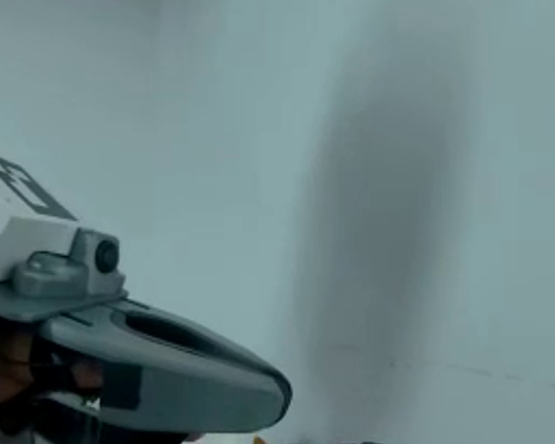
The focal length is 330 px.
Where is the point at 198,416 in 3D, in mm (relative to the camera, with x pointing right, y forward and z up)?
(-35, 118, -76)

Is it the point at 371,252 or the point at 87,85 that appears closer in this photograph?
the point at 371,252

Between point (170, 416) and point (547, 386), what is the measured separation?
36.6cm

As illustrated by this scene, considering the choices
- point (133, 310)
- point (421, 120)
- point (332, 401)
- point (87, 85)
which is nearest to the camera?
point (133, 310)

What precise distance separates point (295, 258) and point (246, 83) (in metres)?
0.45

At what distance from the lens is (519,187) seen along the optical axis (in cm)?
28.9

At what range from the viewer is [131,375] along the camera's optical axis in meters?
0.12

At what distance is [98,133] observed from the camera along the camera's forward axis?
1209 millimetres

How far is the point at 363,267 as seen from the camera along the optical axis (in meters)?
0.48

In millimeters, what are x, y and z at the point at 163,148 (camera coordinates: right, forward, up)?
(-427, 1257, 278)

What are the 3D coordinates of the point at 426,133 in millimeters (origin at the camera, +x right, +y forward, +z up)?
(184, 391, 120)

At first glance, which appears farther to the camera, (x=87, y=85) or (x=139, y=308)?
(x=87, y=85)

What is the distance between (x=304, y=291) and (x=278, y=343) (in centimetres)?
17.0

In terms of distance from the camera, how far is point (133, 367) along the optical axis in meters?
0.12

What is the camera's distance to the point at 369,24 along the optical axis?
18.55 inches

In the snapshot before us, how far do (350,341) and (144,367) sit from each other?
1.492 feet

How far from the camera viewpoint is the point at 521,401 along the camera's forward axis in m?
0.27

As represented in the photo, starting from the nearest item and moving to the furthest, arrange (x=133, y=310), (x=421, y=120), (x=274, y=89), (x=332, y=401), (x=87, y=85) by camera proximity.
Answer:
(x=133, y=310) < (x=421, y=120) < (x=332, y=401) < (x=274, y=89) < (x=87, y=85)

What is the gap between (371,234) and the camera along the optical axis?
1.540 ft

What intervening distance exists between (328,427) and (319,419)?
0.089 feet

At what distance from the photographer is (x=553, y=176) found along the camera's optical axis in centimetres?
25.7

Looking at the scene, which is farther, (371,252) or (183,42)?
(183,42)
